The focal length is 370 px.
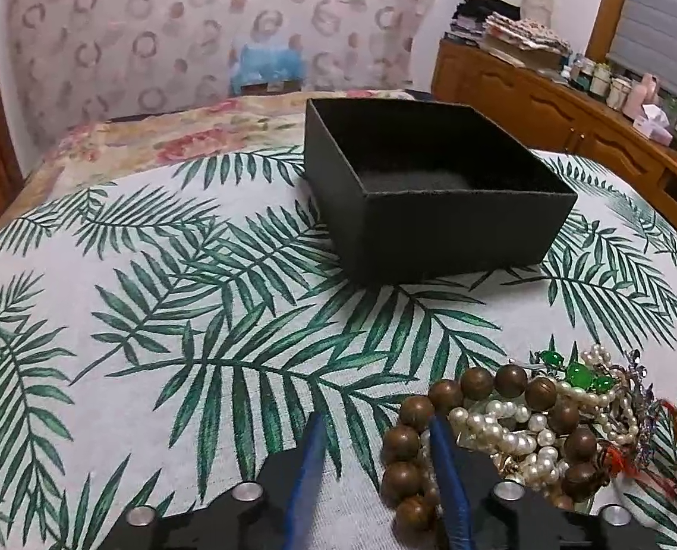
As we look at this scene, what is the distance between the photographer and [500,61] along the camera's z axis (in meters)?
1.447

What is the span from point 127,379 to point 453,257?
0.168 metres

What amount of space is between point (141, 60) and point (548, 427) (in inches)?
83.21

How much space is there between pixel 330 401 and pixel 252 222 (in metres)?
0.125

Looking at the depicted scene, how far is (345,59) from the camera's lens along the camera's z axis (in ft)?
5.891

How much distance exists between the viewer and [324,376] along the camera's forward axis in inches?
5.81

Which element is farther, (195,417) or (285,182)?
(285,182)

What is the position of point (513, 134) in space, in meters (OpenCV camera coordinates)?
(0.793, -0.691, 1.495)

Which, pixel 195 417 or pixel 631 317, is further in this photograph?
pixel 631 317

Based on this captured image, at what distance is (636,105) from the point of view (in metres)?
1.006

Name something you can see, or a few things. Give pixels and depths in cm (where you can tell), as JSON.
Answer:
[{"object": "wooden sideboard", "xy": [617, 123], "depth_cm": 95.8}, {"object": "brown wooden bead bracelet", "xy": [421, 461]}]

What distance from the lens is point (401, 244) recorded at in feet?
0.542

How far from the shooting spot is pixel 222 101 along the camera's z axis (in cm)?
120.8

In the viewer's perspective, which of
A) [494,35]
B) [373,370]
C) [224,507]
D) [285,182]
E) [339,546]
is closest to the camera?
[224,507]

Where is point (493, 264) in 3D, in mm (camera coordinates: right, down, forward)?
(88, -8, 196)

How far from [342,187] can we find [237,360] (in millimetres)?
91

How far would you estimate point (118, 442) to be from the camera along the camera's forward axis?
118 millimetres

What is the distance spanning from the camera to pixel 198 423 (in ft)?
0.421
